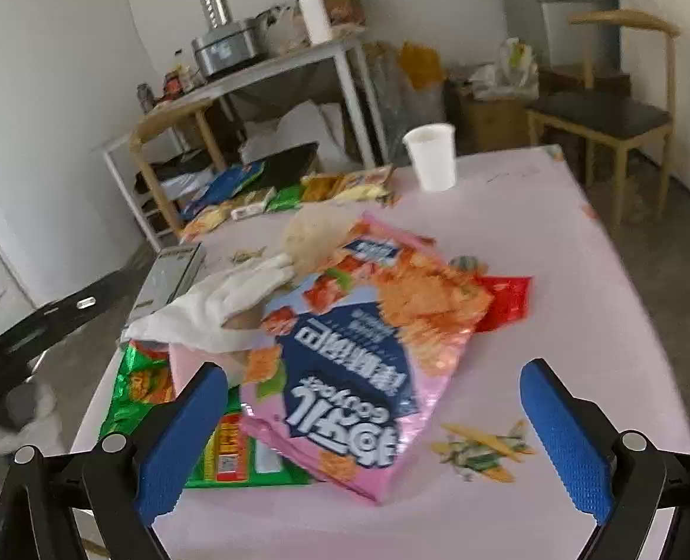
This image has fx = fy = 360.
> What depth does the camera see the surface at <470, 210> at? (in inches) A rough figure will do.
18
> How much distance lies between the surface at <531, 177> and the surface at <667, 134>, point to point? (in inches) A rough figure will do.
32
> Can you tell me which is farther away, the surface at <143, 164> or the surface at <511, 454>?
surface at <143, 164>
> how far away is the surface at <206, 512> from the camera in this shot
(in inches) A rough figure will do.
9
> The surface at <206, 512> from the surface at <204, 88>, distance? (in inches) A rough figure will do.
48
